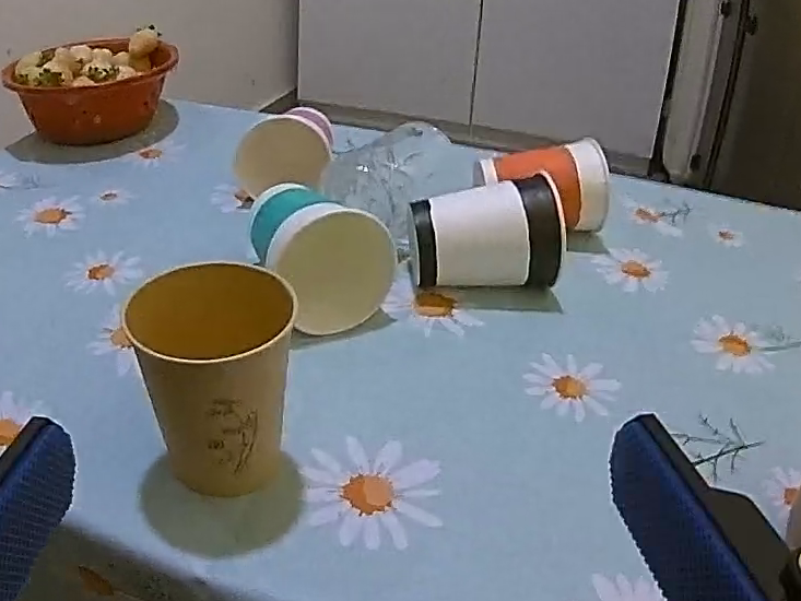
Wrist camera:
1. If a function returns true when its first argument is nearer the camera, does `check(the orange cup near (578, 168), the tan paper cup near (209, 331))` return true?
no
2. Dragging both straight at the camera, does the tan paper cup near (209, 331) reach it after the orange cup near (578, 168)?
no
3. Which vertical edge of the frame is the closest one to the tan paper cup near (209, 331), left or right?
left
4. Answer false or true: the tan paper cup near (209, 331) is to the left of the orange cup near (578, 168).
true
